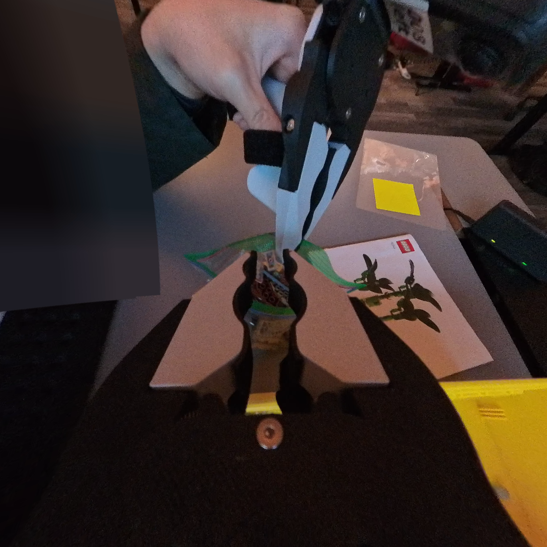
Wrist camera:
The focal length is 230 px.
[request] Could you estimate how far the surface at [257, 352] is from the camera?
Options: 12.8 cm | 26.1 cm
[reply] 26.1 cm
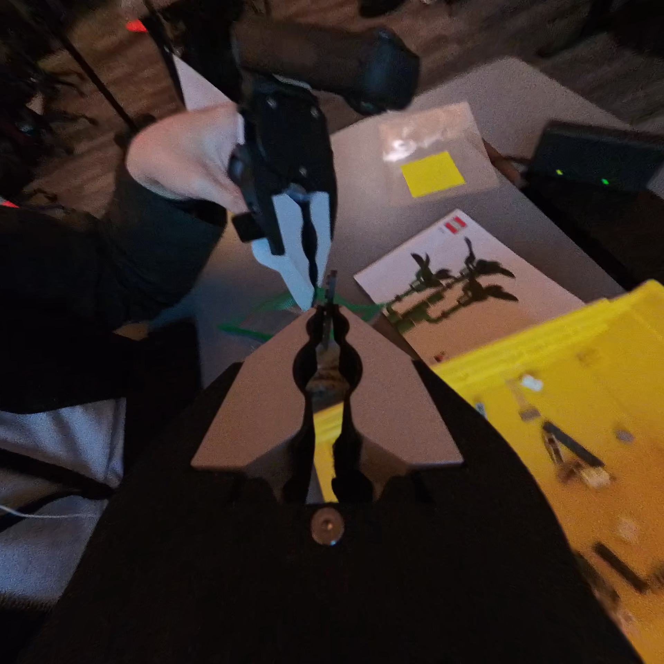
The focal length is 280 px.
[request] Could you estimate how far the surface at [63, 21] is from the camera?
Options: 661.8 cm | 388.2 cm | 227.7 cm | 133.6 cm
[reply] 388.2 cm
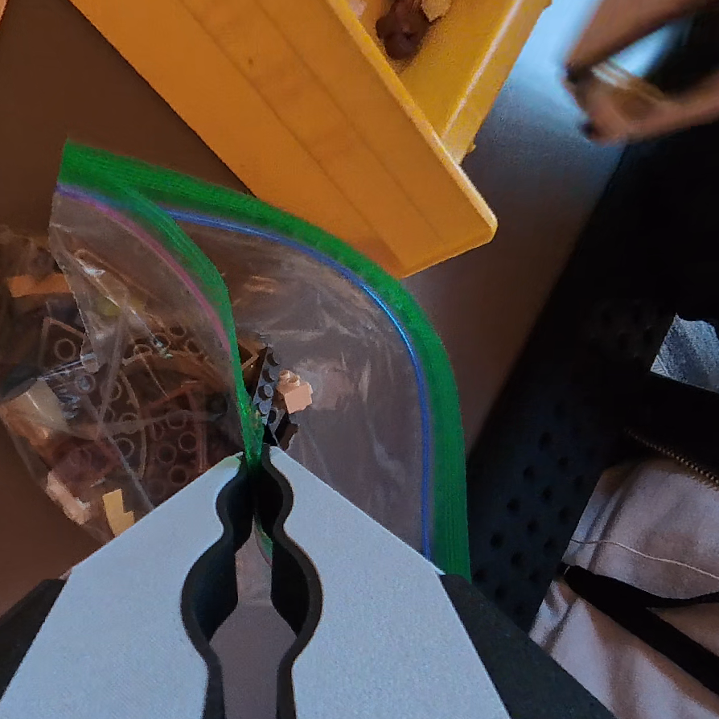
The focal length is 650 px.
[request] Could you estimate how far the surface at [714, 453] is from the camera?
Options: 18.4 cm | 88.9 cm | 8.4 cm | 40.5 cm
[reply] 40.5 cm
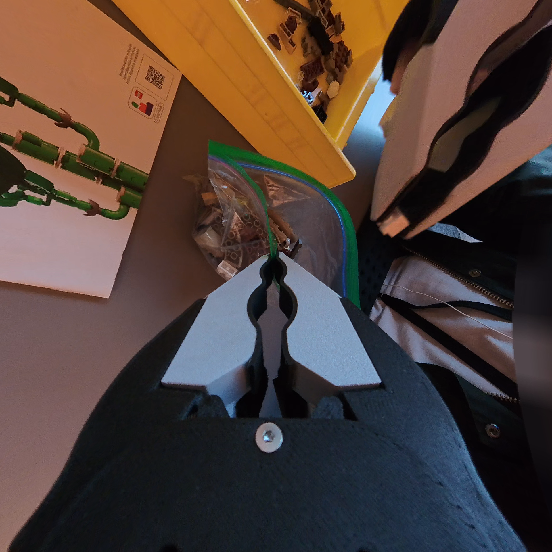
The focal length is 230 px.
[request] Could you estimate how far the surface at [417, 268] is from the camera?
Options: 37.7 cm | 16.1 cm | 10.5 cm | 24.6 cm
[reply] 37.7 cm
